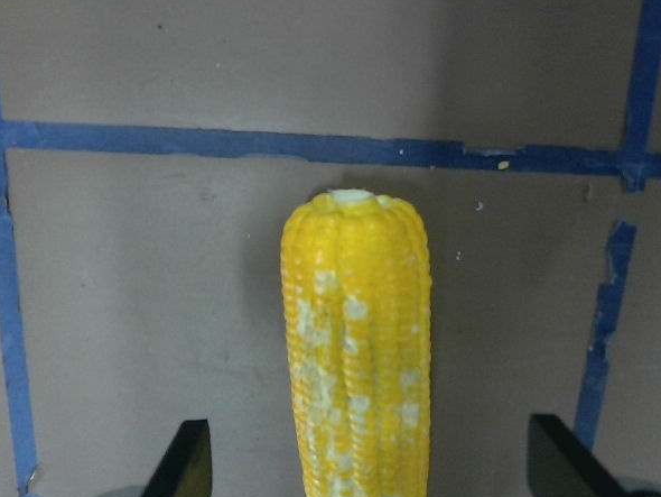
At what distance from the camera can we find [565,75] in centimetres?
18.4

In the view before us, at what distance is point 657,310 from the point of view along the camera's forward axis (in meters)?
0.207

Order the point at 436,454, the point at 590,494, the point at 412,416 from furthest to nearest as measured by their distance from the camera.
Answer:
the point at 436,454 > the point at 412,416 > the point at 590,494

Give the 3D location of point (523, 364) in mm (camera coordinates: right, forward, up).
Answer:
(79, 213, -47)

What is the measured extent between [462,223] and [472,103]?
0.144 ft

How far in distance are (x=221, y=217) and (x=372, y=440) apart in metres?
0.097

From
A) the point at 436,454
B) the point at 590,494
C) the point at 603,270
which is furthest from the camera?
the point at 436,454

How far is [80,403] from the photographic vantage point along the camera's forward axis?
0.221 metres

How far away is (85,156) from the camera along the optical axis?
0.193 m

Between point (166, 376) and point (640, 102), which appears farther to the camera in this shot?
point (166, 376)

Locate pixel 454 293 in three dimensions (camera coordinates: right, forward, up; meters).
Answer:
(0.049, 0.206, -0.018)

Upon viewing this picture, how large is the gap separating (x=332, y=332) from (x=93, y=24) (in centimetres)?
13.6

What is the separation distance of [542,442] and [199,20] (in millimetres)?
170

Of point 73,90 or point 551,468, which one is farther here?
point 73,90

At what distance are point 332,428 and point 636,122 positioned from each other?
0.152 meters

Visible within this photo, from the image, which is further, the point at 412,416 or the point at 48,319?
the point at 48,319

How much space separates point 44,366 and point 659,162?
0.255 meters

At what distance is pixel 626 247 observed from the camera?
0.200m

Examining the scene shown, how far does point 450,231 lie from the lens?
0.199 metres

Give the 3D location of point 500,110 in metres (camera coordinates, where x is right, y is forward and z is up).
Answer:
(0.061, 0.187, 0.050)

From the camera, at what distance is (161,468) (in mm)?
120

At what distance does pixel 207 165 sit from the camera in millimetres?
193

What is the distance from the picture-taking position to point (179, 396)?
0.220 m
